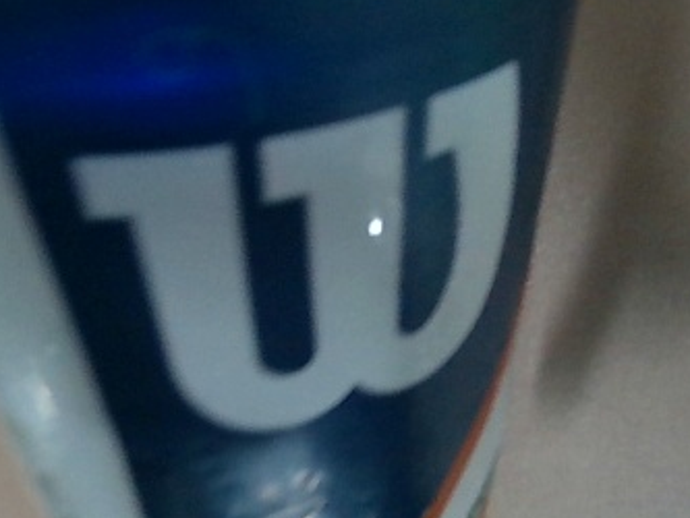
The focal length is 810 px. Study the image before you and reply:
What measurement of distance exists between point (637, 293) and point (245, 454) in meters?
0.096

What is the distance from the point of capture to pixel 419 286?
0.070 meters

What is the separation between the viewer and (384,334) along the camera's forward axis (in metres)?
0.072

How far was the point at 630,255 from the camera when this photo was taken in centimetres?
14.3

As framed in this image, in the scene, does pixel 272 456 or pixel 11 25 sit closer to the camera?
pixel 11 25

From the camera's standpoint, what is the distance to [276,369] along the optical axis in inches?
2.76

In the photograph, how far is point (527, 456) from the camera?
18.0cm

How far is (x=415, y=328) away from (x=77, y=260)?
3.0 cm

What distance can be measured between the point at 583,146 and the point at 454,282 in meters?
0.069

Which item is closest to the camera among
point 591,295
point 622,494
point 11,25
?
point 11,25

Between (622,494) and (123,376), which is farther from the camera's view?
(622,494)

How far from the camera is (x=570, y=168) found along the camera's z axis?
5.31 inches

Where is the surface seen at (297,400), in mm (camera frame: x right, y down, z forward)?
(-4, 13, 73)

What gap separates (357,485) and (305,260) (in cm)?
3.1

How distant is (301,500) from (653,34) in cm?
8.4

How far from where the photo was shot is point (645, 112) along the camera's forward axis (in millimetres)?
127

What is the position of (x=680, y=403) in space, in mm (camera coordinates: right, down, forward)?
(68, 29, 163)

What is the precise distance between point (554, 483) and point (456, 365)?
117 millimetres

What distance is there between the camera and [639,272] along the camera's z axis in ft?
0.476

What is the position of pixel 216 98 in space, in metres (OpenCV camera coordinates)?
(-0.009, -0.011, 0.055)

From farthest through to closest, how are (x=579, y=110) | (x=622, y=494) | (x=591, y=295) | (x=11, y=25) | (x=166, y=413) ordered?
(x=622, y=494)
(x=591, y=295)
(x=579, y=110)
(x=166, y=413)
(x=11, y=25)

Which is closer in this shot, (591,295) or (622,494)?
(591,295)

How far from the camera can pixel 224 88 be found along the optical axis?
5.4 centimetres
